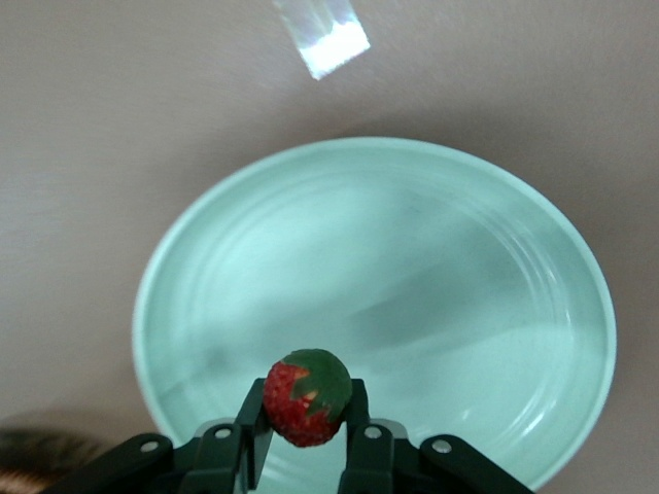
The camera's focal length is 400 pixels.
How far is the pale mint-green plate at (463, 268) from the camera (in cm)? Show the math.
Real span: about 18.9 cm
Edge pixels: (144, 273), (615, 333)
Span in the image = sqrt((615 - 144)^2 + (333 - 273)^2) = 475 px
Distance = focal length * real span / span in the image = 400 * 18.9 / 475 = 15.9 cm
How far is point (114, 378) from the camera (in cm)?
21.3
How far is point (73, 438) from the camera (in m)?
0.230
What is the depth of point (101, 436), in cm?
22.8
